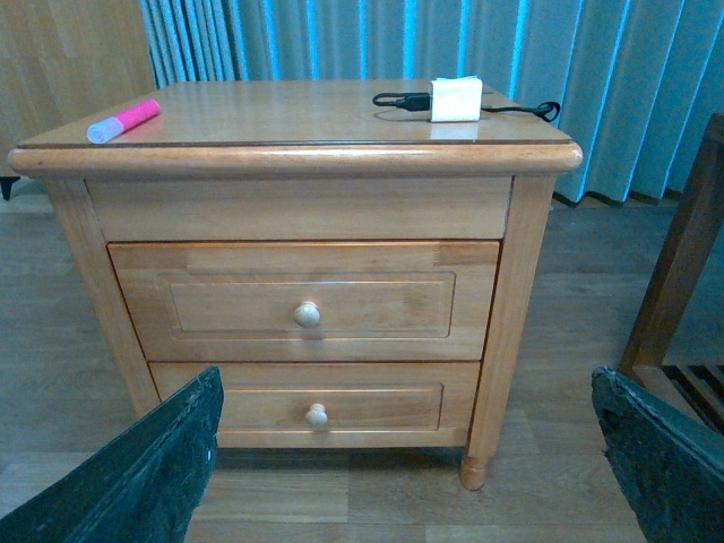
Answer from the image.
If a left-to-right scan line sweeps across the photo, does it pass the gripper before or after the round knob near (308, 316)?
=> after
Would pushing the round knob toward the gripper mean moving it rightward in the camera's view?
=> yes
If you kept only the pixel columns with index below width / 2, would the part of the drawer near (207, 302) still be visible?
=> yes
